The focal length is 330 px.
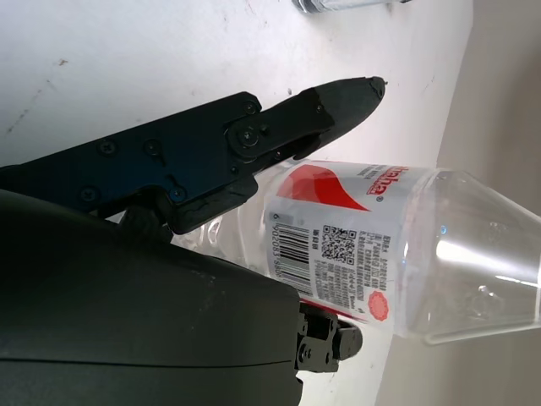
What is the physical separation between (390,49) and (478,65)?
0.539 meters

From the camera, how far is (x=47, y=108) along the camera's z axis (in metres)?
0.113

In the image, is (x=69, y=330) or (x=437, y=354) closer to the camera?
(x=69, y=330)

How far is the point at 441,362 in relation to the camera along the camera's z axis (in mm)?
645

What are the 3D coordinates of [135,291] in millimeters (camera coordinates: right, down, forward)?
(-24, 15, 56)

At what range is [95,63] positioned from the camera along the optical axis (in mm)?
123

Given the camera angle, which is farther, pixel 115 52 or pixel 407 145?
pixel 407 145

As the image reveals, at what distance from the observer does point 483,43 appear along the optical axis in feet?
2.499

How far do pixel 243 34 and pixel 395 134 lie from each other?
310mm

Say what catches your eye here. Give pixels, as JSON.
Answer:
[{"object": "bottle", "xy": [372, 246]}]

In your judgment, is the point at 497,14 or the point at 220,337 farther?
the point at 497,14

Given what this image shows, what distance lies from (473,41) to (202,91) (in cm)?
84.1

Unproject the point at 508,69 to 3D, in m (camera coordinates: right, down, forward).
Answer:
(0.529, -0.307, 0.753)

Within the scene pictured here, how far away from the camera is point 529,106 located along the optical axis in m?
0.741

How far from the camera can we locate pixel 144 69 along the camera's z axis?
5.46 inches

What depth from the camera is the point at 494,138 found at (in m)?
0.744

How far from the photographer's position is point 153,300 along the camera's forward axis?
0.190 ft

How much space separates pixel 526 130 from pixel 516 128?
1.9cm
